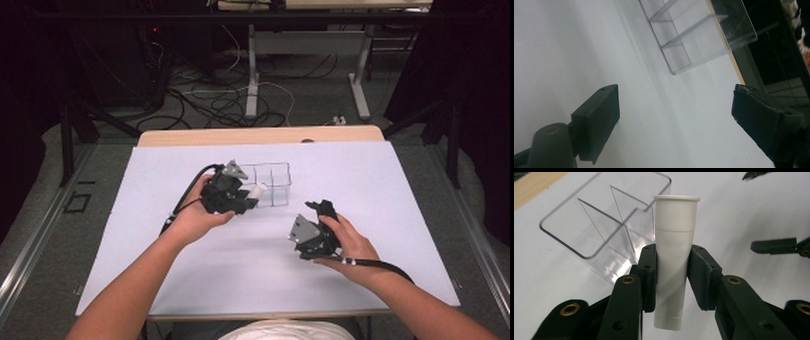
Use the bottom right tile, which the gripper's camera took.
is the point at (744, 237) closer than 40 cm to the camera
yes
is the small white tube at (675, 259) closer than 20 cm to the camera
yes
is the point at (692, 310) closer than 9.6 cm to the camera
no
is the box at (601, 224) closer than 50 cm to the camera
yes
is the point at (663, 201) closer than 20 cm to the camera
yes
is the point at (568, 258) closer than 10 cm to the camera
no
